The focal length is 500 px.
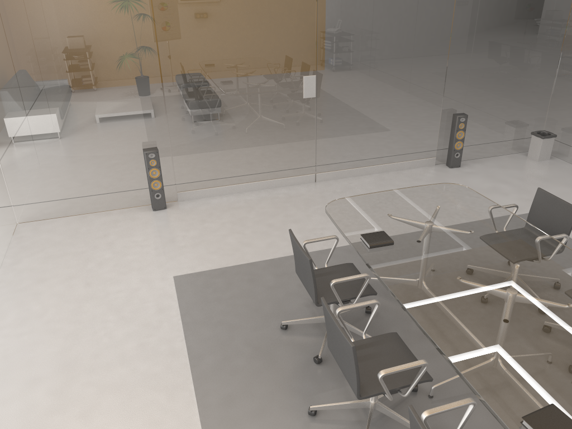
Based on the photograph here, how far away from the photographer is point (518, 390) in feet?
7.36

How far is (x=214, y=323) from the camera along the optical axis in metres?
3.81

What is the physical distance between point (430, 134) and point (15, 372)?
5268 mm

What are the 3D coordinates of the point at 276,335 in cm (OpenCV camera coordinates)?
(-7, 90, 368)

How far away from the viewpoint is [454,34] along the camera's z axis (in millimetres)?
5936

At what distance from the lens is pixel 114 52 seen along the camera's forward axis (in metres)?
4.93

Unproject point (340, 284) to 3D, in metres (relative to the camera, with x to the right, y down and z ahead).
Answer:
(0.39, 0.50, 3.51)

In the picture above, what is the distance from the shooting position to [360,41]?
18.4 ft

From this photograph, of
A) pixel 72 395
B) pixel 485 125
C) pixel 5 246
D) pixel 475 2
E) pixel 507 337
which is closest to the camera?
pixel 507 337

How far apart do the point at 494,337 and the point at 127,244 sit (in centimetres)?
356

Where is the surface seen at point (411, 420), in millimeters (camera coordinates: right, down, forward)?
(530, 873, 2094)

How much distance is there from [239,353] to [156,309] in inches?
34.8

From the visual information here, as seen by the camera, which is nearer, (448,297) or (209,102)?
(448,297)

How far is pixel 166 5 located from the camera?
4872 millimetres

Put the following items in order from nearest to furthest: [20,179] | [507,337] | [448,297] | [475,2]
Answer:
[507,337], [448,297], [20,179], [475,2]

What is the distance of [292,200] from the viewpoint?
5.77 m

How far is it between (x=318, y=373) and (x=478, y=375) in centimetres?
125

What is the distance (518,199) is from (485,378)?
3.90 metres

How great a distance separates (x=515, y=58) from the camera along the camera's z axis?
634 cm

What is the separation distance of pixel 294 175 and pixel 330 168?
1.55ft

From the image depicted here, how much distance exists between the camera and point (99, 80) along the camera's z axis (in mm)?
4995

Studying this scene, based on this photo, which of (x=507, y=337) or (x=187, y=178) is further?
(x=187, y=178)

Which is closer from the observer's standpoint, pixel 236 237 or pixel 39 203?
pixel 236 237
